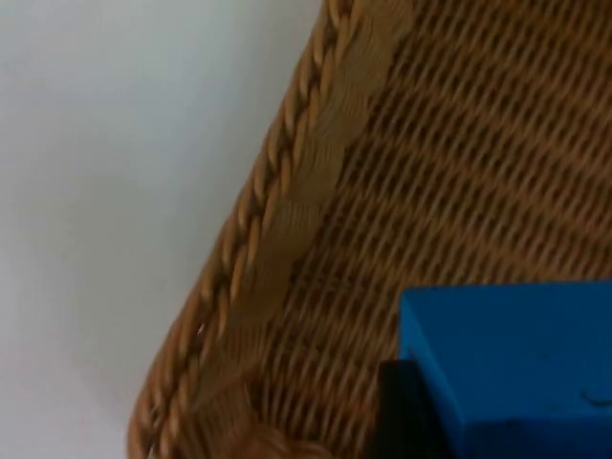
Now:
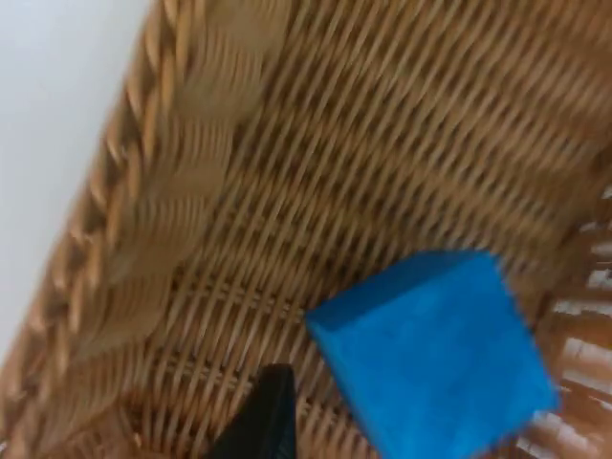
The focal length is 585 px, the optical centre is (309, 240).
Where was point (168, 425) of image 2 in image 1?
[286, 399]
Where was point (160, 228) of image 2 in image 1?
[289, 226]
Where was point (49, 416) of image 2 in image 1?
[207, 372]
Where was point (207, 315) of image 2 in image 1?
[319, 305]
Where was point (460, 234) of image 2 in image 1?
[539, 240]
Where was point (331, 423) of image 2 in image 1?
hidden
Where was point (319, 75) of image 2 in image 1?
[416, 104]
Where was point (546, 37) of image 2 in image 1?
out of view
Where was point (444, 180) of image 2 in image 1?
[524, 192]
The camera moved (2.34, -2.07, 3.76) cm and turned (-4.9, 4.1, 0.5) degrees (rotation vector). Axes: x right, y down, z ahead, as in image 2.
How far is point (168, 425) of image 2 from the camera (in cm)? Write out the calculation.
Match in image 1: (286, 399)
Lens distortion: small
With the camera's turn undone = (286, 399) rotated by (4.9, -4.1, -0.5) degrees = (246, 347)
Parallax in x = 246 - 168 = 78 px
Pixels from centre = 246 - 309 = -63 px
Depth = (focal length * move right - pixels from centre * move ahead) / parallax = (585 * 2.34 - (-63) * 3.76) / 78 = (1368.9 - (-236.88)) / 78 = 1605.78 / 78 = 20.6 cm
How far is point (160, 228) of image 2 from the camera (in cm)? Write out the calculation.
Match in image 1: (289, 226)
Lens distortion: small
With the camera's turn undone = (289, 226) rotated by (4.9, -4.1, -0.5) degrees = (246, 176)
Parallax in x = 246 - 160 = 86 px
Pixels from centre = 246 - 309 = -63 px
Depth = (focal length * move right - pixels from centre * move ahead) / parallax = (585 * 2.34 - (-63) * 3.76) / 86 = (1368.9 - (-236.88)) / 86 = 1605.78 / 86 = 18.7 cm
